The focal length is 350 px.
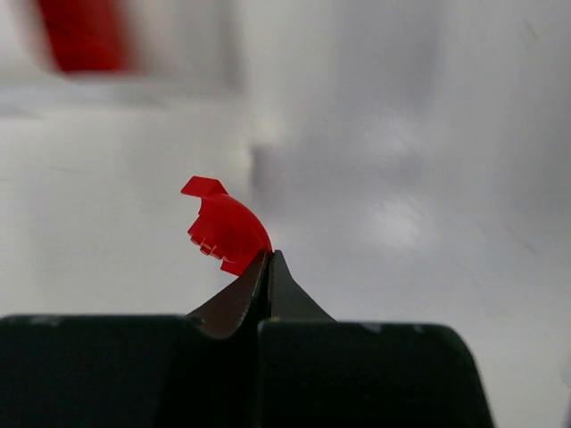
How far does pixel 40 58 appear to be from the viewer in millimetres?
233

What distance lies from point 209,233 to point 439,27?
0.608ft

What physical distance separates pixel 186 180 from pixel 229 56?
8.8cm

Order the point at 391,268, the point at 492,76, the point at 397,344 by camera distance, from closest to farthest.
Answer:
the point at 397,344 → the point at 492,76 → the point at 391,268

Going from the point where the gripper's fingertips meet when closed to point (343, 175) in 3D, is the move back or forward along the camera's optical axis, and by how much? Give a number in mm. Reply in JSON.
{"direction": "forward", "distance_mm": 90}

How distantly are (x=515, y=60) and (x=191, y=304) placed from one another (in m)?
0.279

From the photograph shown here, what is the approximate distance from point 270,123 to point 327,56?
0.182 ft

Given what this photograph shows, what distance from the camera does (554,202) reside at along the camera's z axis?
0.232m

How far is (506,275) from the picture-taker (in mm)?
248

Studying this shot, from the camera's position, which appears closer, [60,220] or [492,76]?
[492,76]

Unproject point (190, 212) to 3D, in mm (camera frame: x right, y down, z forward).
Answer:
(-68, -3, 254)

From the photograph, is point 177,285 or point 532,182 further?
point 177,285

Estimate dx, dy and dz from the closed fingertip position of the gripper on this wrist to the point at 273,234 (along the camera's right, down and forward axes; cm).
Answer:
(-0.2, -0.5, 10.5)

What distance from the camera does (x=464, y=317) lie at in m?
0.259

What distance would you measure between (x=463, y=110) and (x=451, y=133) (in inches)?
0.62

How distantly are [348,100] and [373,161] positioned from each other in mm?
44

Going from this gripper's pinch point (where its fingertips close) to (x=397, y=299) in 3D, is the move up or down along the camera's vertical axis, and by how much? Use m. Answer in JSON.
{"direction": "down", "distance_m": 0.044}

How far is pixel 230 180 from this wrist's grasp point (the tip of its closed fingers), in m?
0.111

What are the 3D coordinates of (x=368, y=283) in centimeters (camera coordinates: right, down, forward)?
(6.3, 5.0, 25.8)

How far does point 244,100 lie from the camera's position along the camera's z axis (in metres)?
0.231

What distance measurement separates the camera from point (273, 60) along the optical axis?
0.734 ft

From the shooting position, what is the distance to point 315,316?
0.081m

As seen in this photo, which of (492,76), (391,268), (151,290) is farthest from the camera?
(151,290)

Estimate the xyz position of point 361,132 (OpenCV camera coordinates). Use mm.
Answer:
(51, -56, 231)

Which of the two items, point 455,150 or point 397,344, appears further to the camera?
point 455,150

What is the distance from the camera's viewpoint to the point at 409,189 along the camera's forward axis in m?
0.238

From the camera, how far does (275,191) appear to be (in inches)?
9.67
